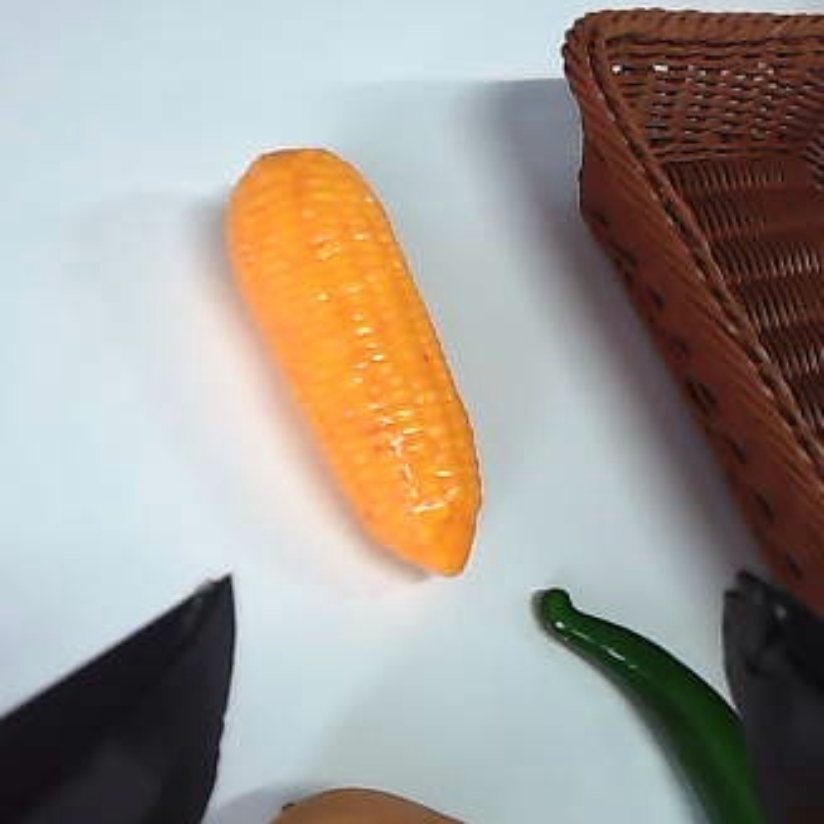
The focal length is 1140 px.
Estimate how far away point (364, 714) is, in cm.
31.3
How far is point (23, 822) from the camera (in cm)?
8.2
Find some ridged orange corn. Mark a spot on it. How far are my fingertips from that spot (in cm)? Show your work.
Where the fingertips would meet: pixel (481, 615), depth ≈ 13.3 cm
Ridged orange corn: pixel (338, 306), depth ≈ 31.4 cm
Forward = object depth - fingertip depth = 31.4 - 13.3 = 18.1 cm
Right of the fingertips ≈ -3.9 cm
Down from the fingertips ≈ -4.9 cm
Straight-line distance = √(forward² + right² + down²) = √(18.1² + (-3.9)² + (-4.9)²) = 19.2 cm
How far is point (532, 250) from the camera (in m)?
0.43
